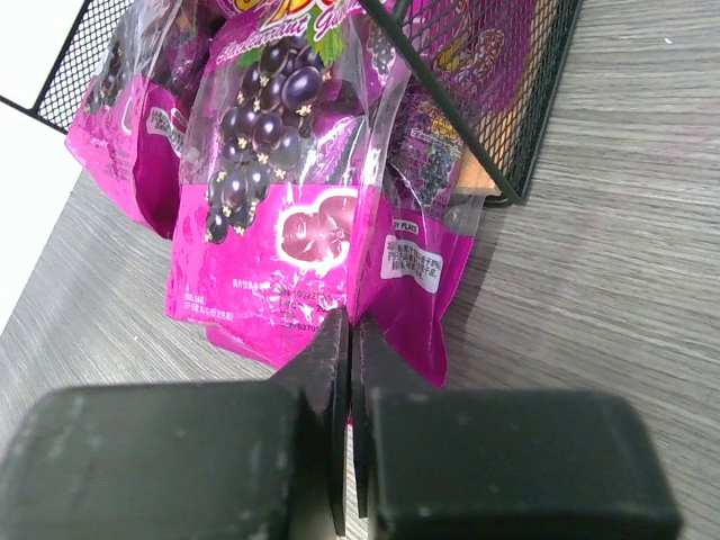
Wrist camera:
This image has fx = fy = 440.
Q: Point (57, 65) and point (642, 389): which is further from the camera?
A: Point (57, 65).
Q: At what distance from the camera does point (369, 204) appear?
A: 12.7 cm.
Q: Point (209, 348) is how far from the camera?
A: 25.4 cm.
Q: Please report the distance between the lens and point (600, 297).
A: 14.3 cm.
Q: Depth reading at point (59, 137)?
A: 51.5 cm.
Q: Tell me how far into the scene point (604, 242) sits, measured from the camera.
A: 14.7 cm.
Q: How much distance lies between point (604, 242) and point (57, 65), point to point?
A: 33.8 cm.
